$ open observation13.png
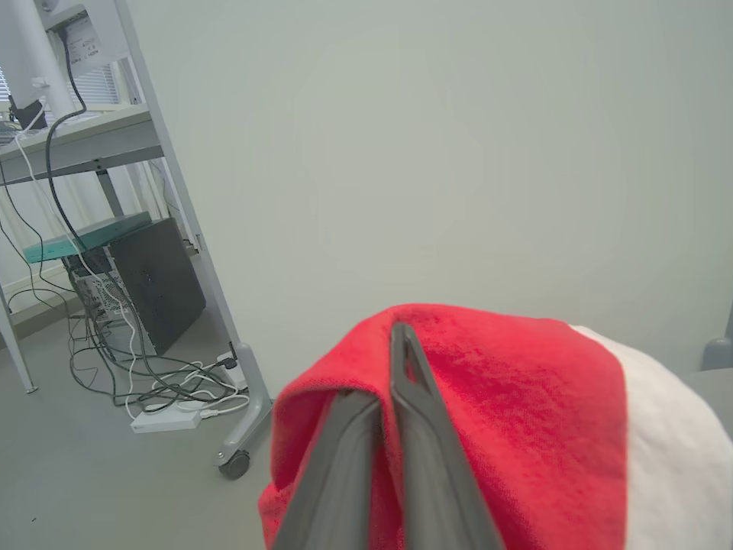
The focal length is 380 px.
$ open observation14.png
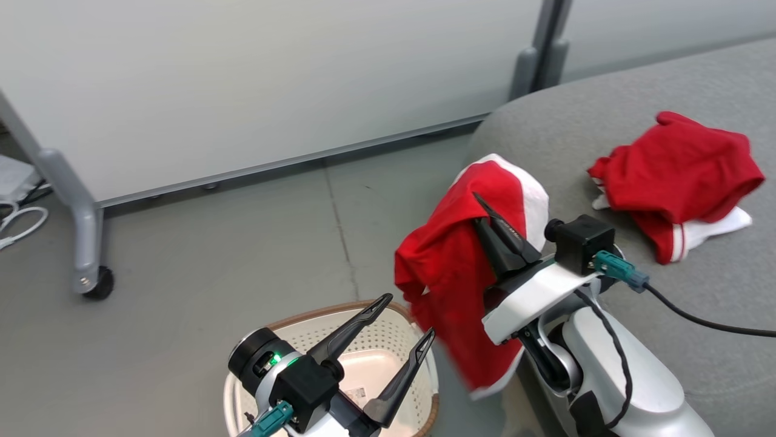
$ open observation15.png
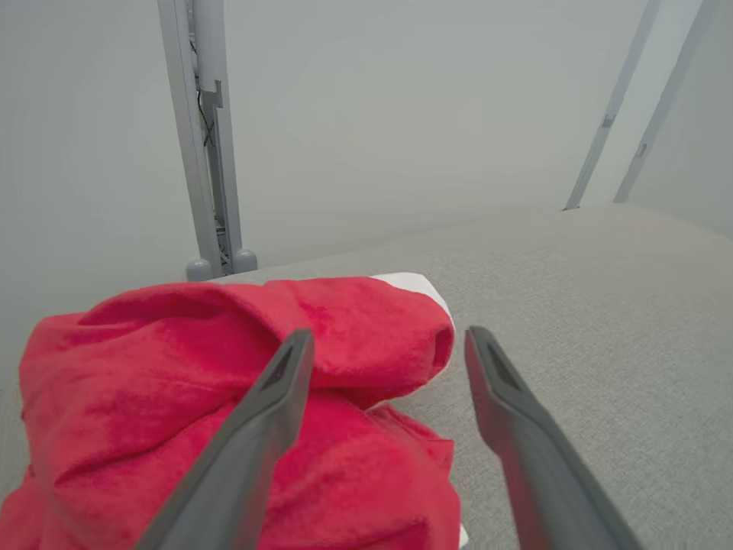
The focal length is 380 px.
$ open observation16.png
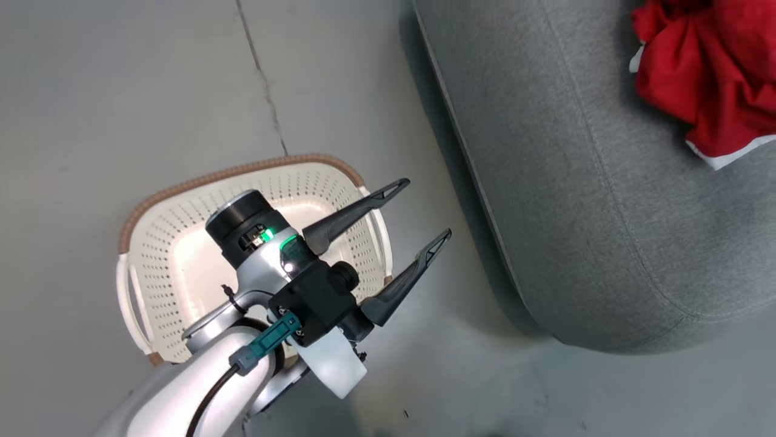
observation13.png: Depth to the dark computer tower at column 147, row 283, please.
approx. 1518 mm
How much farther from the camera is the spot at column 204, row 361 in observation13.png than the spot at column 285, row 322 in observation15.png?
1266 mm
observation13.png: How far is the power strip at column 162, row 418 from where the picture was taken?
approx. 1047 mm
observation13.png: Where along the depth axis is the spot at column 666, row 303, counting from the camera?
approx. 601 mm
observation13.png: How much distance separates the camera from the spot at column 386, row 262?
approx. 714 mm
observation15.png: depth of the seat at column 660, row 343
approx. 316 mm
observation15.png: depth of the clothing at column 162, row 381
approx. 111 mm
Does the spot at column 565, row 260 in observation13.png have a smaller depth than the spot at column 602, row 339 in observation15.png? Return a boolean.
false
